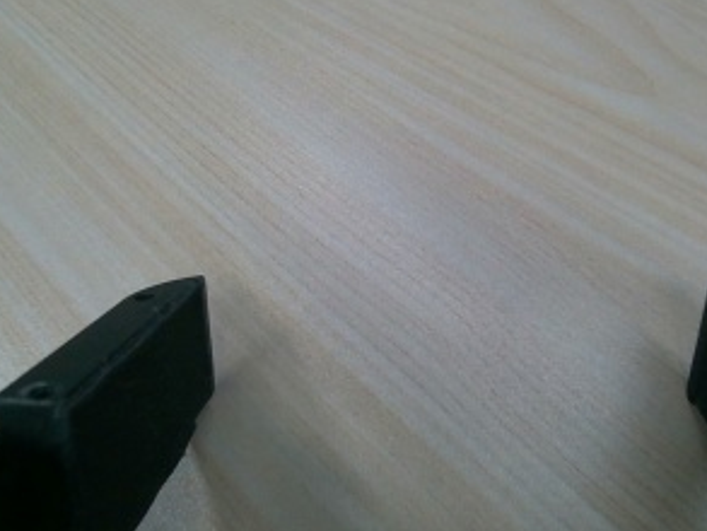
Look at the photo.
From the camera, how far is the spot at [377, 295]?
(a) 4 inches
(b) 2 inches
(a)
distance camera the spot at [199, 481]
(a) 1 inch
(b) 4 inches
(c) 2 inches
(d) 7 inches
(b)
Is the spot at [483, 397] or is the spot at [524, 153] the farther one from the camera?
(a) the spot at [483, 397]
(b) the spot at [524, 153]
(b)
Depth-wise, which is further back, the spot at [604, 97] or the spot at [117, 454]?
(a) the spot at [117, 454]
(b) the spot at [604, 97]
(b)
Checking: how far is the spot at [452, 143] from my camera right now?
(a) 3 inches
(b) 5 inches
(b)
